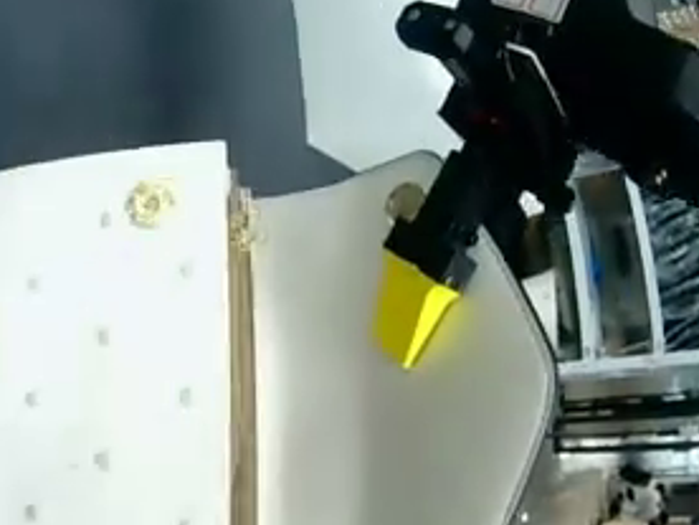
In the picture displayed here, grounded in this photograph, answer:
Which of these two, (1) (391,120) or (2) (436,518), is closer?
(2) (436,518)

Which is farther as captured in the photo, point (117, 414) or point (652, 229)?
point (652, 229)

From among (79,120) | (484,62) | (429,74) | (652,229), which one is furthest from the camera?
(652,229)

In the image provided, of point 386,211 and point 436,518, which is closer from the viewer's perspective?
point 436,518

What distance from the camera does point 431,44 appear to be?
0.468ft

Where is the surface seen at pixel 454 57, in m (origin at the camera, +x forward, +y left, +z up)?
(0.145, -0.032, 0.059)

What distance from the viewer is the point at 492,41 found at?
0.174 m

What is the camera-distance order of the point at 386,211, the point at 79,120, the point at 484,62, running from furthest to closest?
1. the point at 79,120
2. the point at 386,211
3. the point at 484,62

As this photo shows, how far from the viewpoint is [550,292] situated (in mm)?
2359

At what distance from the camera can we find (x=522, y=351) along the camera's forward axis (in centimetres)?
18.5

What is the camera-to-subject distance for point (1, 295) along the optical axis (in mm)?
188

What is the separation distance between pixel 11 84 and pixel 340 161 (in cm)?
33.2

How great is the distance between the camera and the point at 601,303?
2389 mm

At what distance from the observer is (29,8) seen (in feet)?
0.891

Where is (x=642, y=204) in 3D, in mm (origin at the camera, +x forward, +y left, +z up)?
(2325, -1436, 337)

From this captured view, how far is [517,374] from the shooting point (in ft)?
0.606

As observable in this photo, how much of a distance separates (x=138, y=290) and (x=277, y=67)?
0.356m

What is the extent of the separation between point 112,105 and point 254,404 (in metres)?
0.218

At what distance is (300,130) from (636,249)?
236.9cm

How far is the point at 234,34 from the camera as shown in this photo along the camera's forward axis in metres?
0.440

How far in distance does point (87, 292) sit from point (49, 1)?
232mm

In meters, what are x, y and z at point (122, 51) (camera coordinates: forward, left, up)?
(0.330, 0.145, 0.153)

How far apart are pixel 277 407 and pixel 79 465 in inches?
3.48
